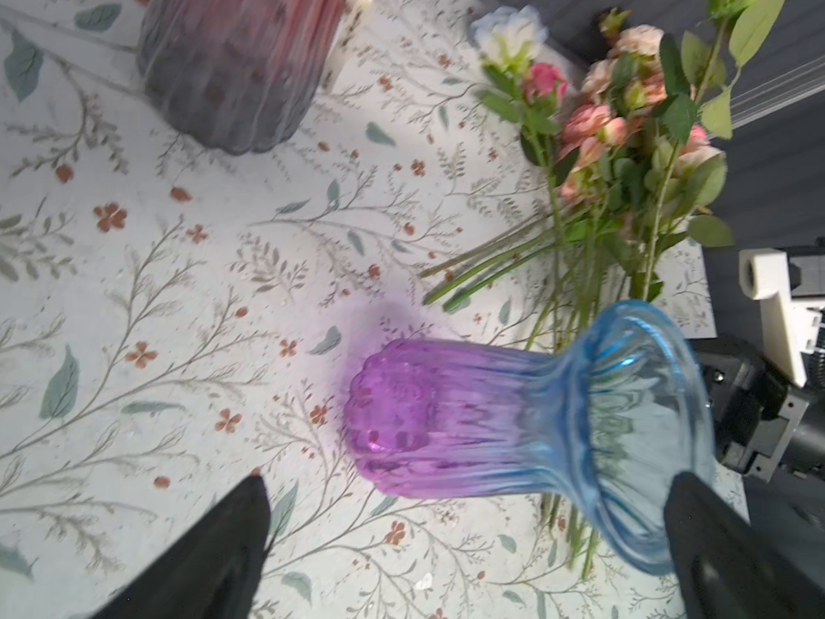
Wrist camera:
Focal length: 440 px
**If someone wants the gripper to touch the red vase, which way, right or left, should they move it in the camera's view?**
left

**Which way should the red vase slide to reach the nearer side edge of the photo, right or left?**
left

